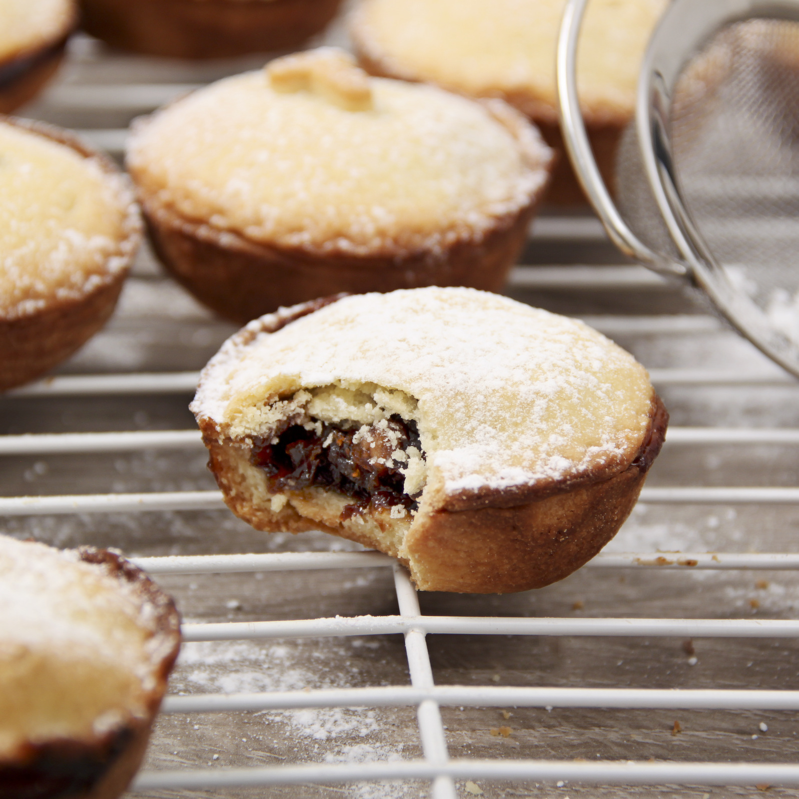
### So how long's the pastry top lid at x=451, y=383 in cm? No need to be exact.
It comes to about 6 cm.

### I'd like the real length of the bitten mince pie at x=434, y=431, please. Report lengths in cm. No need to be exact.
I'd say 6 cm.

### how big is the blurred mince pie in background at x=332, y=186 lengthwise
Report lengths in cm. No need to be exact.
Somewhere around 7 cm.

